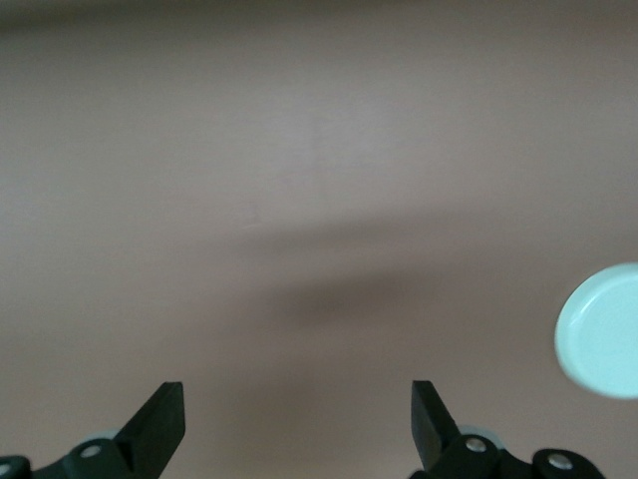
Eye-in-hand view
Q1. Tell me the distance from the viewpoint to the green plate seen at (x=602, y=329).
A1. roughly 49.0 cm

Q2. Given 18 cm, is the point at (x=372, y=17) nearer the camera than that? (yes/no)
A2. no

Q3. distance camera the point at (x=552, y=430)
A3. roughly 52.5 cm

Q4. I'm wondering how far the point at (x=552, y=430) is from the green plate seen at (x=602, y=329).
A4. roughly 15.6 cm

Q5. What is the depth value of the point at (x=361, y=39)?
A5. roughly 45.0 cm

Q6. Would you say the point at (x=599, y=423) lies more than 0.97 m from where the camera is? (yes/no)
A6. no

